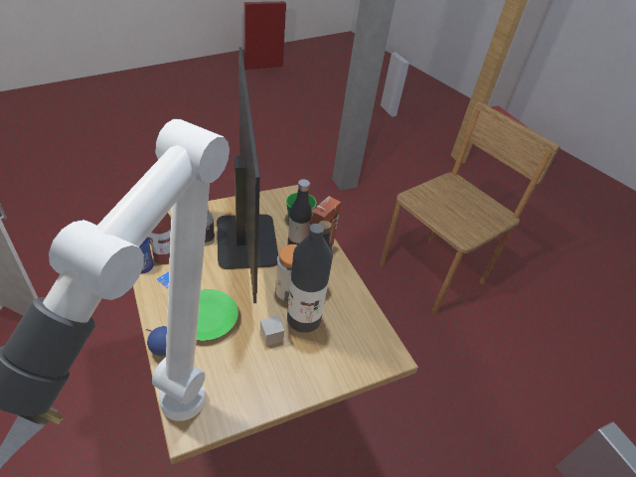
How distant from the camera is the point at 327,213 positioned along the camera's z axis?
122.6cm

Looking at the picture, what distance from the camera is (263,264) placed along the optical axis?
130.0 centimetres

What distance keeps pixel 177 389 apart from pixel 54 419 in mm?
365

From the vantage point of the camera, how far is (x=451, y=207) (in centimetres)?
217.4

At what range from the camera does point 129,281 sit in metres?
0.568

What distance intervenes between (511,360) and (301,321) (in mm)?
1416

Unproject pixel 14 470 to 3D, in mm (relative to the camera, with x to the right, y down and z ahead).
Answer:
(-1036, 792, 1598)

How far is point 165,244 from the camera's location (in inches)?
48.37

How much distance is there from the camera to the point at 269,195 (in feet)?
5.060

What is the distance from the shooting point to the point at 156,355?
1.050 m

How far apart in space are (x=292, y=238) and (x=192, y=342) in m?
0.528

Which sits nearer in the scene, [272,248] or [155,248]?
[155,248]

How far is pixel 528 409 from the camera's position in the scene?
6.464 ft

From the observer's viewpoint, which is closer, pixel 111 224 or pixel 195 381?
pixel 111 224

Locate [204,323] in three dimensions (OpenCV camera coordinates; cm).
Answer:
(-27.9, 20.8, 114.6)

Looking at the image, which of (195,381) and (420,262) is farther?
(420,262)
